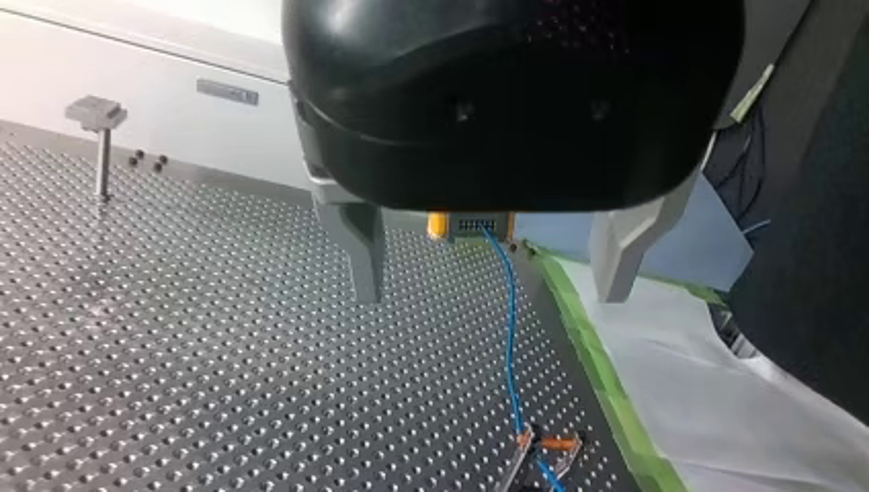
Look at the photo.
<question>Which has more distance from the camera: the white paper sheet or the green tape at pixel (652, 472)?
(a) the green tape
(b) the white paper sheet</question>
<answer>(b)</answer>
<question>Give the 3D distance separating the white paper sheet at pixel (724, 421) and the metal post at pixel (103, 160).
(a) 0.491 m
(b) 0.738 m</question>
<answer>(b)</answer>
